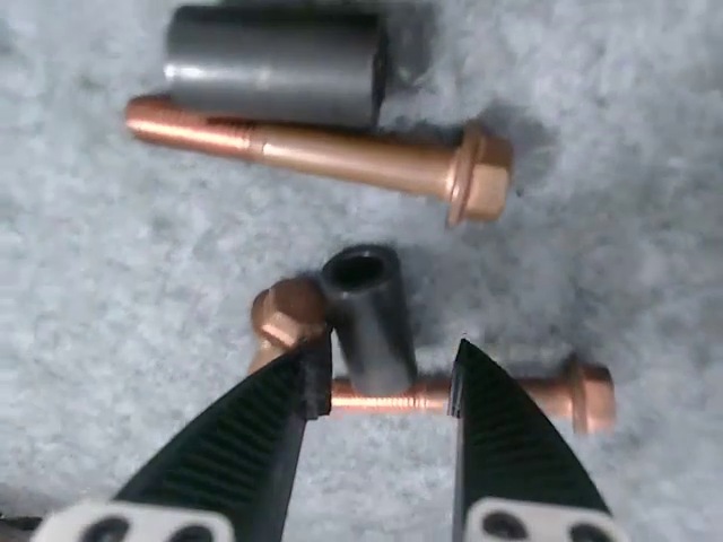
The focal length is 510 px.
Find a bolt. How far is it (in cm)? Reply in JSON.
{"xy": [468, 175], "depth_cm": 9.3}
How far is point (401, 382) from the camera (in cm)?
12.5
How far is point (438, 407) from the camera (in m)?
0.137
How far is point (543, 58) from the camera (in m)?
0.093
